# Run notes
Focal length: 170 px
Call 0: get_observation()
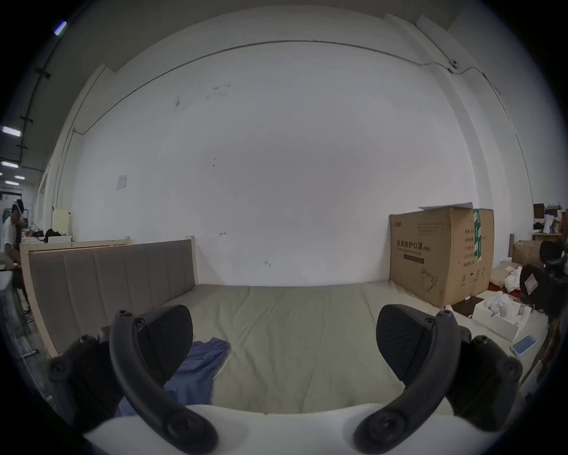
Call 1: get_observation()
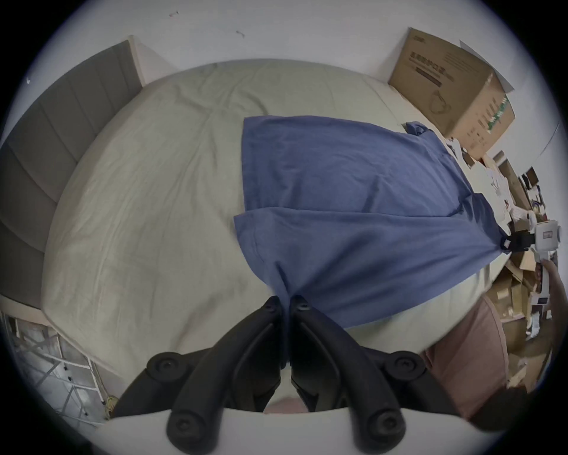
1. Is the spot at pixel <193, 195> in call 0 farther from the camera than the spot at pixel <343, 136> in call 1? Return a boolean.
True
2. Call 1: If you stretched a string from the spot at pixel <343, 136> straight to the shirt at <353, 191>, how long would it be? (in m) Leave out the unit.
0.13
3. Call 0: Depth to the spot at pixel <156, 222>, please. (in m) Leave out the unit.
1.23
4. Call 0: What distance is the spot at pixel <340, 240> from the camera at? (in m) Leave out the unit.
1.15
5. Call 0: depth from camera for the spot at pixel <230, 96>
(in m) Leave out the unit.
1.21
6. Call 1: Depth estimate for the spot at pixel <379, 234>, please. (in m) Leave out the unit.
0.19
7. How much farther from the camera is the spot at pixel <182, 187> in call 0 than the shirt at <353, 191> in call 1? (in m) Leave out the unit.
1.00
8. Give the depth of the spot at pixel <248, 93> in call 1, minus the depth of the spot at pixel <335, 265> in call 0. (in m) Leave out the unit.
-0.80
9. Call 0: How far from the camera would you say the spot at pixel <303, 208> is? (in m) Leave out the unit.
1.16
